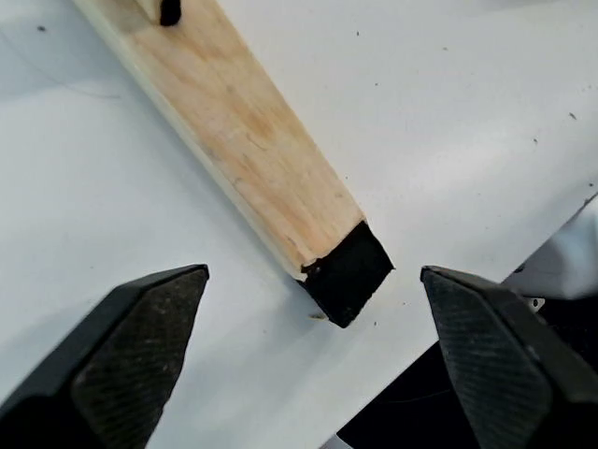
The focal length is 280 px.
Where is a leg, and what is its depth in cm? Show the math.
Position in the image: (234, 140)
Opposite edges: (205, 167), (286, 103)
Apparent size = √((286 − 205)² + (167 − 103)²) = 103 px
Real size ≈ 4.2 cm
Depth = focal length × real size / apparent size = 280 × 4.2 / 103 = 11.4 cm
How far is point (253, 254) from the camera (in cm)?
11.8
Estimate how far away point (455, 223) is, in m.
0.162
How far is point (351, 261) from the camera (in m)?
0.119
